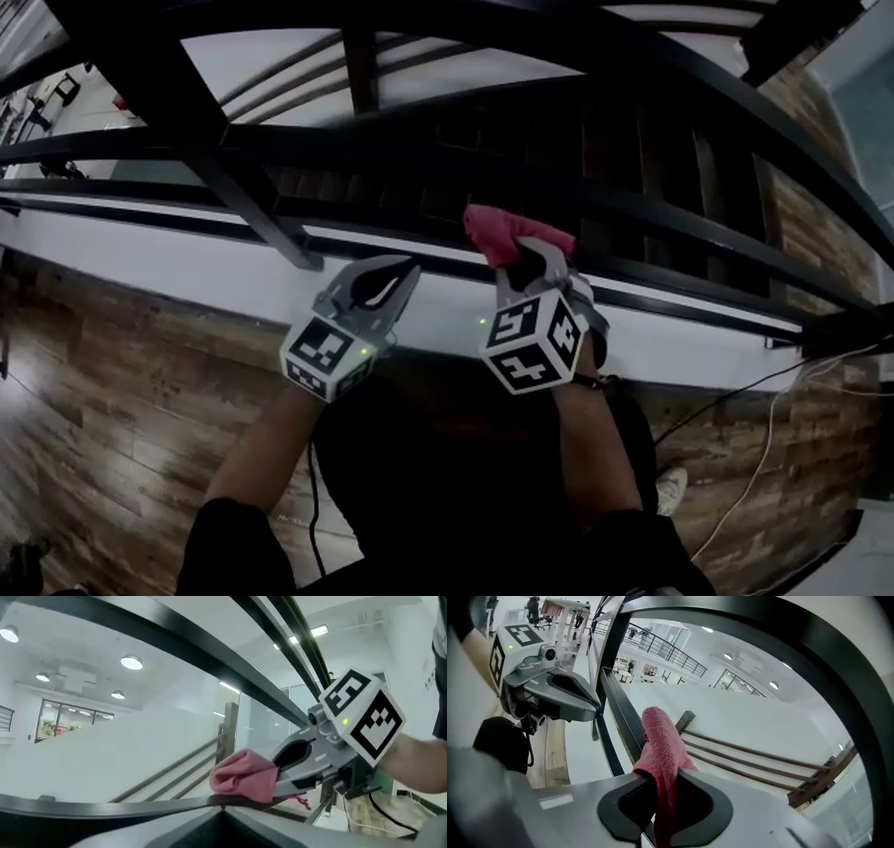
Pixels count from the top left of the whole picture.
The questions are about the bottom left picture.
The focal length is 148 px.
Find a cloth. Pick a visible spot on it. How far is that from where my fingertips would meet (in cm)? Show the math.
Where the fingertips would meet: pixel (233, 805), depth ≈ 11.0 cm
Cloth: pixel (243, 775), depth ≈ 18.4 cm
Ahead = object depth - fingertip depth = 18.4 - 11.0 = 7.4 cm
Right of the fingertips ≈ 1.8 cm
Down from the fingertips ≈ -0.5 cm
Distance = sqrt(ahead^2 + right^2 + down^2) = sqrt(7.4^2 + 1.8^2 + (-0.5)^2) = 7.6 cm
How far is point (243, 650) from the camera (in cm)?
202.9
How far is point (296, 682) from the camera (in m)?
3.110
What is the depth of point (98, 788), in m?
1.026
